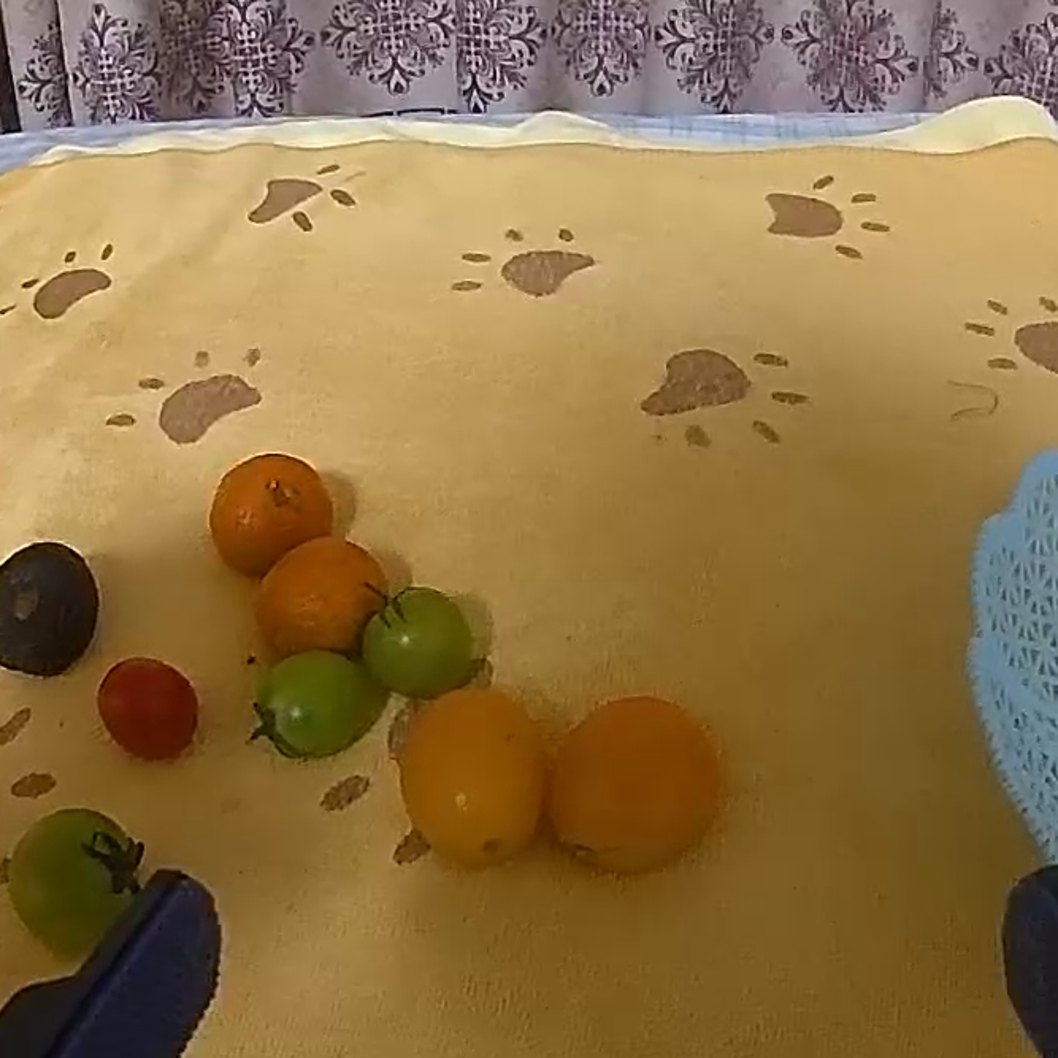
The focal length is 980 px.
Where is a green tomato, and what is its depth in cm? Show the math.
Location: (416, 644)
Edges: (368, 670), (467, 620)
Size in pixels = √((467 − 368)² + (670 − 620)²) = 111 px
Real size ≈ 3.0 cm
Distance = focal length × real size ÷ size in pixels = 980 × 3.0 ÷ 111 = 26.5 cm
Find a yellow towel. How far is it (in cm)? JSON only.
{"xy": [706, 422], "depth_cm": 33.2}
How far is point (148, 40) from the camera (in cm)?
68.0
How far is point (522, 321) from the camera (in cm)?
38.6
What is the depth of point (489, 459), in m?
0.32
